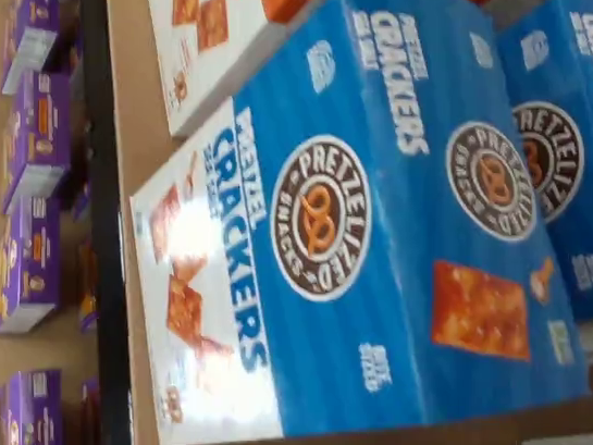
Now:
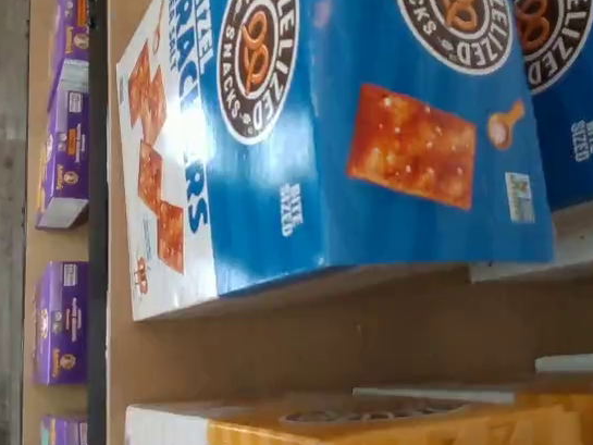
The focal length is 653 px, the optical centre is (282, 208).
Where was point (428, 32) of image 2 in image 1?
[477, 210]
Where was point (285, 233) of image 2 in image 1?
[370, 388]
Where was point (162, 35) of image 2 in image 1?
[196, 184]
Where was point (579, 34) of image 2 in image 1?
[570, 181]
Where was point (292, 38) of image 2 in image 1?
[362, 218]
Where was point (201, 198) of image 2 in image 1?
[258, 342]
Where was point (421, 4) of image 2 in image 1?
[469, 188]
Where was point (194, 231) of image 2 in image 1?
[248, 371]
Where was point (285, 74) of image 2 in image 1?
[357, 247]
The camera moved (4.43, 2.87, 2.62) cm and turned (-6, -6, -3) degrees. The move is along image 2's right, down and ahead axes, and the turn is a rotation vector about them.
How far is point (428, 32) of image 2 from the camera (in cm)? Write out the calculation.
Match in image 1: (477, 210)
Lens distortion: small
Corrected for the turn = (477, 210) rotated by (6, 6, 3) degrees = (557, 153)
Disparity in x = 557 - 428 = 129 px
Pixels from centre = 557 - 282 = 275 px
Depth = (focal length × move right - pixels from centre × move ahead) / disparity = (653 × 4.43 - 275 × 2.62) / 129 = (2892.79 - 720.5) / 129 = 2172.29 / 129 = 16.8 cm
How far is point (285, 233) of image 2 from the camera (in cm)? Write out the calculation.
Match in image 1: (370, 388)
Lens distortion: small
Corrected for the turn = (370, 388) rotated by (6, 6, 3) degrees = (430, 325)
Disparity in x = 430 - 285 = 145 px
Pixels from centre = 430 - 282 = 148 px
Depth = (focal length × move right - pixels from centre × move ahead) / disparity = (653 × 4.43 - 148 × 2.62) / 145 = (2892.79 - 387.76) / 145 = 2505.03 / 145 = 17.3 cm
